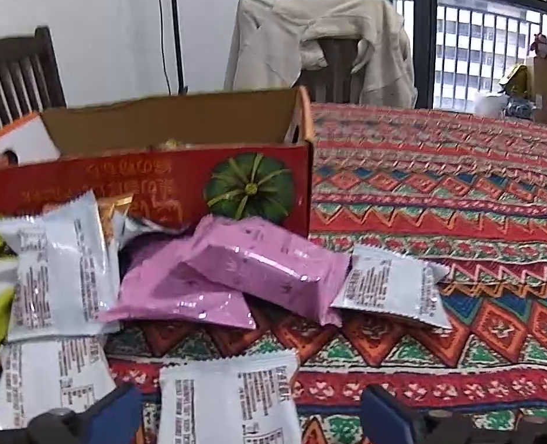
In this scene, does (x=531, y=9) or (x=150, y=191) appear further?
(x=531, y=9)

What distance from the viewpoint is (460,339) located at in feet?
0.67

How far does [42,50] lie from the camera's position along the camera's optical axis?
1099mm

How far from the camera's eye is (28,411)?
0.511ft

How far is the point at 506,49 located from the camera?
3.32 m

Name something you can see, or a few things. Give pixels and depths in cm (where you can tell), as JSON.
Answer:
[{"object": "red cardboard box", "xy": [112, 193]}, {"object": "white packet", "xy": [234, 433], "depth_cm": 14.8}]

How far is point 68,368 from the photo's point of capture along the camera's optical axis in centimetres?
17.8

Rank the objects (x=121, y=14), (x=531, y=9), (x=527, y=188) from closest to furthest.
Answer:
(x=527, y=188), (x=121, y=14), (x=531, y=9)

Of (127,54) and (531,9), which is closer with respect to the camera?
(127,54)

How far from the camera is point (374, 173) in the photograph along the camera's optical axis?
0.41 m

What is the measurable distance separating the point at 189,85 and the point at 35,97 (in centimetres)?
84.2

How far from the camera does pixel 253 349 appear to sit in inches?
8.00

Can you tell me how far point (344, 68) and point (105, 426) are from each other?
1213 millimetres

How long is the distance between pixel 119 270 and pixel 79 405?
0.09 metres

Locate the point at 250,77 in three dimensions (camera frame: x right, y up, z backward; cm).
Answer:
(-6.1, 41.7, -120.6)

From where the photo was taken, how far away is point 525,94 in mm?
3328

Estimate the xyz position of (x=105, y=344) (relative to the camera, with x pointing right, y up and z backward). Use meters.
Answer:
(-0.086, -0.061, -0.204)

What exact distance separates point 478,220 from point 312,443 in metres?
0.25
